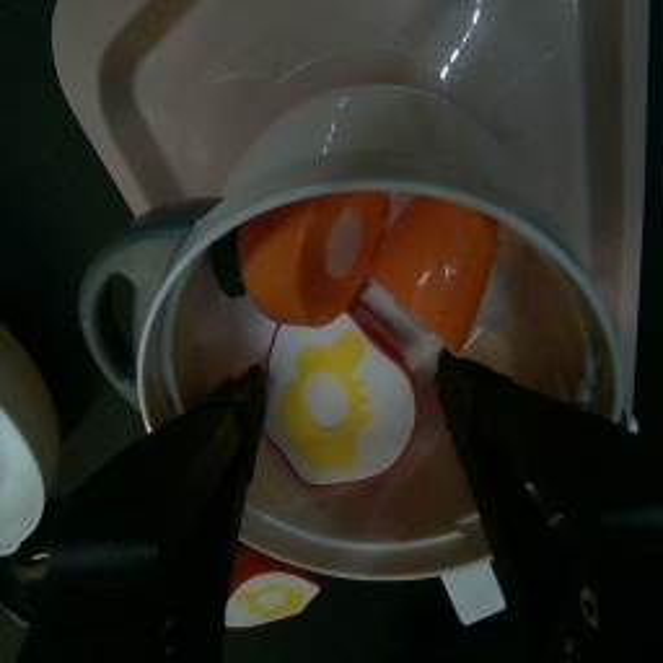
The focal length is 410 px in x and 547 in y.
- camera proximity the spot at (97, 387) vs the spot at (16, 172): the spot at (16, 172)
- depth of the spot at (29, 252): 150 millimetres
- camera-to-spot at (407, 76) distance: 129 millimetres
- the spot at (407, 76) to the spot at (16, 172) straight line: 134 millimetres
